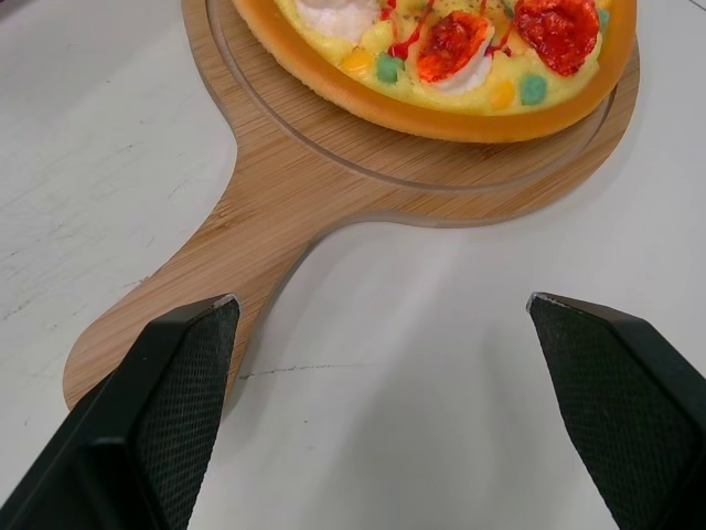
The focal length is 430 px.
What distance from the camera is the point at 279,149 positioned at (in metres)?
0.150

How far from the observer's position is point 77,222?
0.142 meters

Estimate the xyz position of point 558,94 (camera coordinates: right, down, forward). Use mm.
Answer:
(73, -62, 154)

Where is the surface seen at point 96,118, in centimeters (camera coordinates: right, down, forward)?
(-9.2, -5.3, 15.3)

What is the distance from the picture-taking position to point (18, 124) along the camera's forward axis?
148 mm

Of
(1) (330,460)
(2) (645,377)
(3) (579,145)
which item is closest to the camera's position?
(2) (645,377)

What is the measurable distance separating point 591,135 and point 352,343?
12.6cm

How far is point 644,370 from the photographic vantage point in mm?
65

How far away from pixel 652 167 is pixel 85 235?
0.219 m

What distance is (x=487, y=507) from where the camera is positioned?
13.3 centimetres

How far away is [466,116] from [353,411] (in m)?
0.104

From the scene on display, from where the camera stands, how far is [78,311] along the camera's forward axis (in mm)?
135

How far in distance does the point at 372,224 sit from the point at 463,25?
0.074 meters

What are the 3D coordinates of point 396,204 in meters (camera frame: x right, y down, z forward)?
(0.014, -0.021, 0.150)

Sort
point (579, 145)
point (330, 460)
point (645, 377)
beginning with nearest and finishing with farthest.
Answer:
point (645, 377)
point (330, 460)
point (579, 145)

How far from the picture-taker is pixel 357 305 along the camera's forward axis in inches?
5.76

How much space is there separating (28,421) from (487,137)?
0.167m

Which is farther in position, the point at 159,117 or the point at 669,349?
the point at 159,117

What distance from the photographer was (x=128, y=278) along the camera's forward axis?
0.459 ft

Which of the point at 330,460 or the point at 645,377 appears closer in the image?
the point at 645,377

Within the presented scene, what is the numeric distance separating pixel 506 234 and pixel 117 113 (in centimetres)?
14.9

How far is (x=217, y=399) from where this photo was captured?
8.9 centimetres
